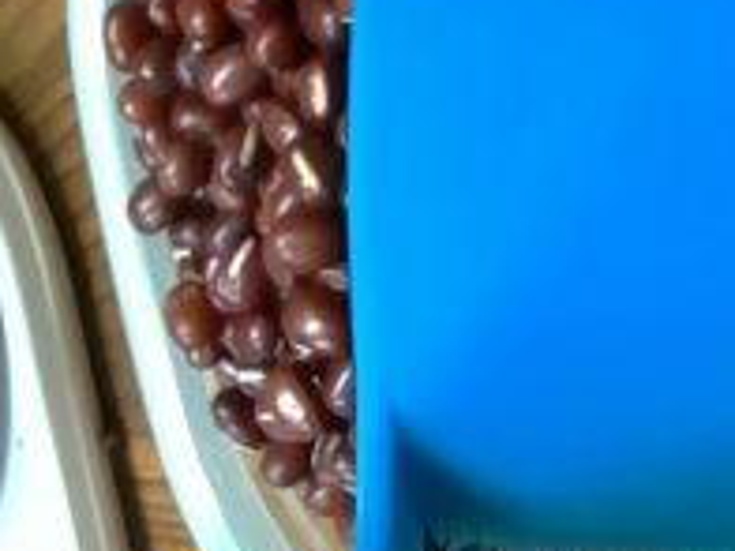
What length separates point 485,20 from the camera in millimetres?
80

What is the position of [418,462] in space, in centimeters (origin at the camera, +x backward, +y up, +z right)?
(-8.5, -1.3, 0.4)

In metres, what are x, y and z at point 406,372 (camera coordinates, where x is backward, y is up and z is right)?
(-0.083, -0.006, 0.003)

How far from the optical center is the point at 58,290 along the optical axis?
30.3 centimetres

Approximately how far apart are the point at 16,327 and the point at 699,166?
0.799ft

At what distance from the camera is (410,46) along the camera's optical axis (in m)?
0.08

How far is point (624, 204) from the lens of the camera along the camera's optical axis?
80 mm

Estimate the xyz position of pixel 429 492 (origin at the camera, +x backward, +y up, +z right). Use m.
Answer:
(-0.087, -0.015, 0.004)

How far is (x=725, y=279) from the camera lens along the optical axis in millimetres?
81

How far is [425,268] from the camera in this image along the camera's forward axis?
0.08m

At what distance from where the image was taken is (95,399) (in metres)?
0.31

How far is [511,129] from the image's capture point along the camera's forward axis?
8.0 cm

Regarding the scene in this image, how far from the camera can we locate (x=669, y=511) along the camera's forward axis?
0.09 m
